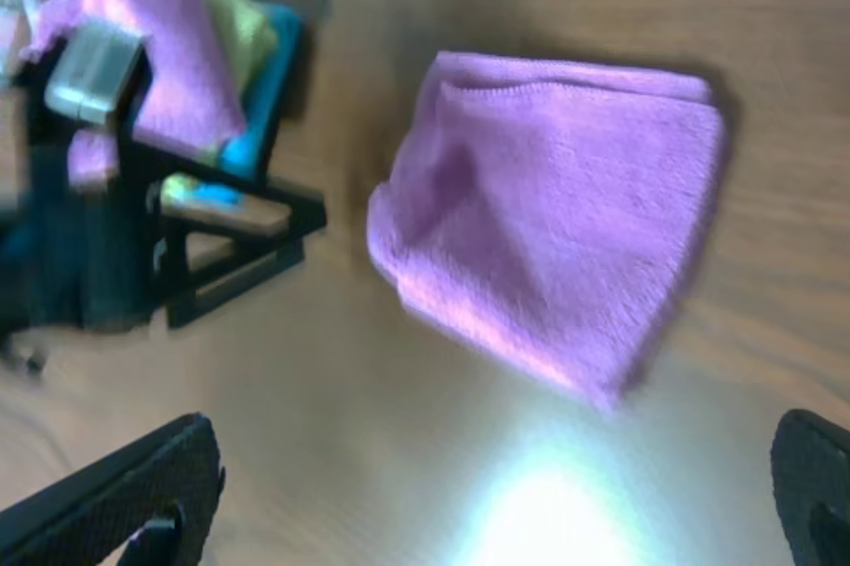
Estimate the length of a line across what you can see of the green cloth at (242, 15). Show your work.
Real size ≈ 3.4 cm
Endpoints: (214, 27), (261, 8)
Apparent size = √((261 − 214)² + (27 − 8)²) = 51 px
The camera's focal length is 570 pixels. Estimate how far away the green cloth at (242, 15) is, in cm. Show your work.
Distance from the camera = focal length × real size ÷ apparent size = 570 × 3.4 ÷ 51 = 38.0 cm
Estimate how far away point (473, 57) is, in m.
0.305
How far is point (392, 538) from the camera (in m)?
0.329
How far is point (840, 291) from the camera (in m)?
0.238
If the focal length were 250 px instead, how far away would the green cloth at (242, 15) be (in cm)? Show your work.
Distance from the camera = focal length × real size ÷ apparent size = 250 × 3.4 ÷ 51 = 16.7 cm
